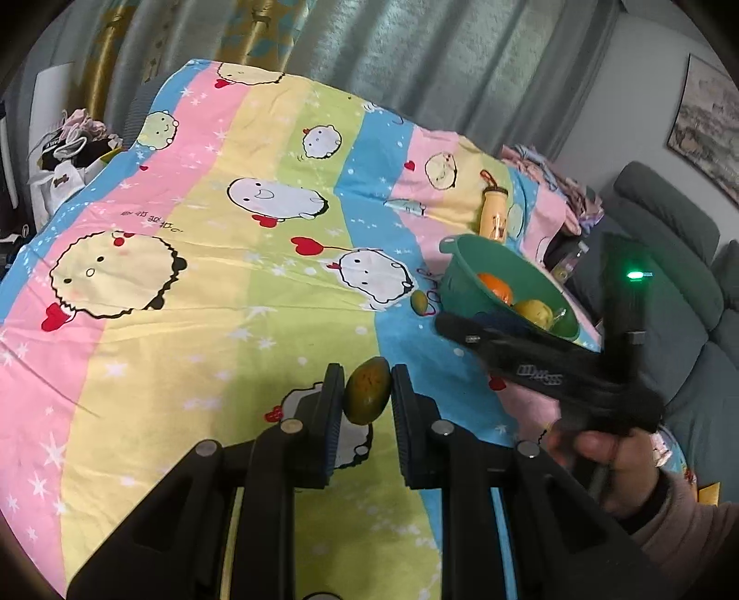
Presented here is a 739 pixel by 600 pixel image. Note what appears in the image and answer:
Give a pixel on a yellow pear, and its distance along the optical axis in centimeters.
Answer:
(534,312), 34.5 centimeters

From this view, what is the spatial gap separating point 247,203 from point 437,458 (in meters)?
0.400

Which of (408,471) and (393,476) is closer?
(408,471)

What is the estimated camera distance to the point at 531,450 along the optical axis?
6.3 centimetres

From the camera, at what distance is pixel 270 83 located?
417 mm

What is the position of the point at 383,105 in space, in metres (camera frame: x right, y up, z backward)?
(0.046, 0.698, -0.833)

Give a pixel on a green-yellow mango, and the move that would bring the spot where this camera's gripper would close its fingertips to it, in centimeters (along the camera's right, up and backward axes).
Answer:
[367,391], offset (-0.1, 0.0, 2.4)

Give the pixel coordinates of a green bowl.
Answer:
(467, 259)

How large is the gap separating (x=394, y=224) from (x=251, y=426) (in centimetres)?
41.7

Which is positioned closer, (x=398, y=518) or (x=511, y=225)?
(x=398, y=518)

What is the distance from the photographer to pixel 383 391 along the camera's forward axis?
0.361 ft

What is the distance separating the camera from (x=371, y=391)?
0.107 metres

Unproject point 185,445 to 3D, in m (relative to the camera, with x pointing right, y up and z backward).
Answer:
(-0.112, -0.087, -0.128)

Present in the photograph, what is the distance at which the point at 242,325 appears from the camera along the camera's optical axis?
0.214 m

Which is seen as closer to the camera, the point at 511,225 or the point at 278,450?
the point at 278,450

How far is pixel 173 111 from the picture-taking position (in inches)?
13.43

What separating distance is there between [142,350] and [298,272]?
7.02 inches

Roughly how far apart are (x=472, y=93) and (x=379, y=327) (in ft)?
3.723

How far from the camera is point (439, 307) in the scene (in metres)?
0.344

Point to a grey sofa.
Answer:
(670, 277)

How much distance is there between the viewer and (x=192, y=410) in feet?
0.485
